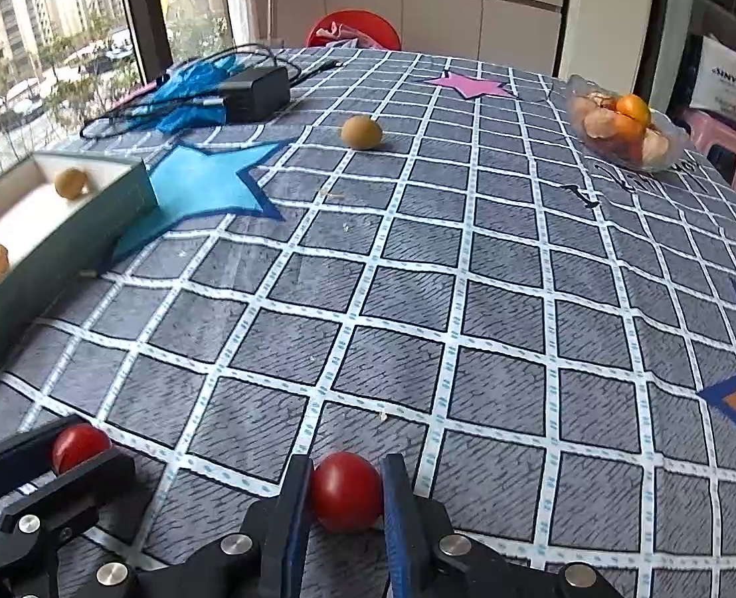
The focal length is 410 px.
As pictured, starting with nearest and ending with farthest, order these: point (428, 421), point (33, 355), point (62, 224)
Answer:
1. point (428, 421)
2. point (33, 355)
3. point (62, 224)

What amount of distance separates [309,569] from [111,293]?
0.166 m

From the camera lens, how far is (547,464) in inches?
4.77

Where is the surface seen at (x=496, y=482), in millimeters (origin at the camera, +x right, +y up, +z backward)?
(42, -58, -118)

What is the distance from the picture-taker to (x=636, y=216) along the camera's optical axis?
237 mm

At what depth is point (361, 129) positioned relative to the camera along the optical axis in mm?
267

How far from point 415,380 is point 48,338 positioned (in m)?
0.181

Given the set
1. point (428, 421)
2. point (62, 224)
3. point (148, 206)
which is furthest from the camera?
point (148, 206)

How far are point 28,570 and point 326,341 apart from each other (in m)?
0.131

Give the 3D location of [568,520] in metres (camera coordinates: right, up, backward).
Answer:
(0.067, -0.069, -0.108)

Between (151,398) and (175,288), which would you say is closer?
(151,398)

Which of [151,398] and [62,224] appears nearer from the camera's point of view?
[151,398]

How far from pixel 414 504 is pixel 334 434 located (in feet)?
0.156

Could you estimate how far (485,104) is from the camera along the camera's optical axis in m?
0.369

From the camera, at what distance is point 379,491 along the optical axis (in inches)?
4.14

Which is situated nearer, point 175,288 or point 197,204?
point 175,288

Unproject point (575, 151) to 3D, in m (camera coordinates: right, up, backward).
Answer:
(0.173, 0.129, -0.299)

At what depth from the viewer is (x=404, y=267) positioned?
190mm

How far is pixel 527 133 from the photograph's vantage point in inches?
12.53

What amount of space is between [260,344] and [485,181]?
0.581ft

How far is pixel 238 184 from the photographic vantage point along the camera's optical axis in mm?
245

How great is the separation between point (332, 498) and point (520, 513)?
0.201 feet

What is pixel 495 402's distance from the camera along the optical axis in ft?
0.459
